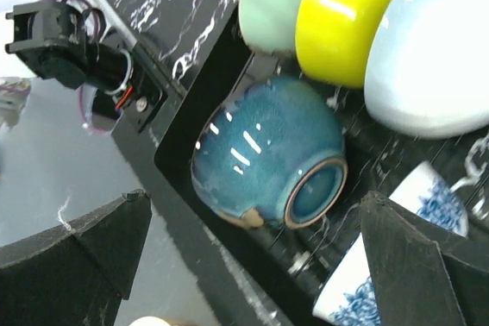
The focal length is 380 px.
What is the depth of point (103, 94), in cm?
57.9
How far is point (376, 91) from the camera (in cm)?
21.4
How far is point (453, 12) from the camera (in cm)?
18.1
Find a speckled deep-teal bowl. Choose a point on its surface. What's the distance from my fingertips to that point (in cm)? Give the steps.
Where the fingertips would meet: pixel (252, 198), depth ≈ 14.9 cm
Speckled deep-teal bowl: pixel (270, 166), depth ≈ 23.6 cm
Ahead = object depth - fingertip depth = 23.6 - 14.9 = 8.7 cm
Right of the fingertips ≈ 0.7 cm
Down from the fingertips ≈ -0.9 cm
Distance = sqrt(ahead^2 + right^2 + down^2) = sqrt(8.7^2 + 0.7^2 + (-0.9)^2) = 8.8 cm
